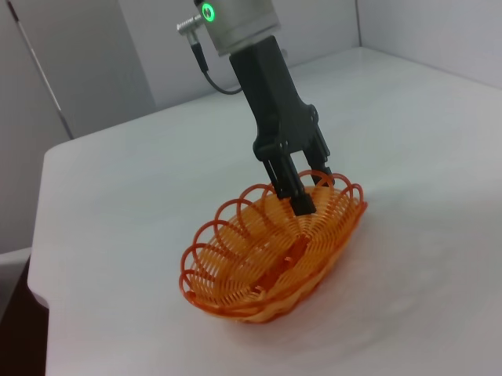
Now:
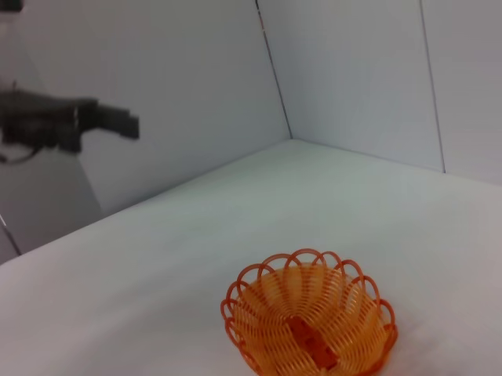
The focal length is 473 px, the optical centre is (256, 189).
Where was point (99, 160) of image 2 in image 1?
[154, 50]
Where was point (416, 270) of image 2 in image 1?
[483, 199]
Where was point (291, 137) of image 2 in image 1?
[360, 44]
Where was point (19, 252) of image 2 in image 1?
[71, 136]
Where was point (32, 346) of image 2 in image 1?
[82, 226]
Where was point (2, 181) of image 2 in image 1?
[58, 63]
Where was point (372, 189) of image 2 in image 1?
[444, 109]
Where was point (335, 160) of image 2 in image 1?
[404, 75]
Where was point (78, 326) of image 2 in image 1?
[127, 212]
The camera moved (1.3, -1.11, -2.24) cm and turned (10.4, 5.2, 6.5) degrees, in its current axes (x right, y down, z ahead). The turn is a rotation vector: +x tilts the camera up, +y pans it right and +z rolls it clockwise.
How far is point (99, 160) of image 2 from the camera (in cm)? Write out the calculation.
In image 1: (154, 50)
Lens distortion: small
Without the rotation = (154, 50) rotated by (-10.4, -5.2, -6.5) degrees = (102, 152)
Parallax in y = 152 - 160 = -8 px, too small to triangulate
Depth by eye: about 82.9 cm
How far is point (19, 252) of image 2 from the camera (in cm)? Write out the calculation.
In image 1: (71, 136)
Lens distortion: small
Without the rotation = (71, 136) rotated by (-10.4, -5.2, -6.5) degrees = (19, 246)
Parallax in y = 246 - 252 = -6 px, too small to triangulate
Depth by eye: about 108.9 cm
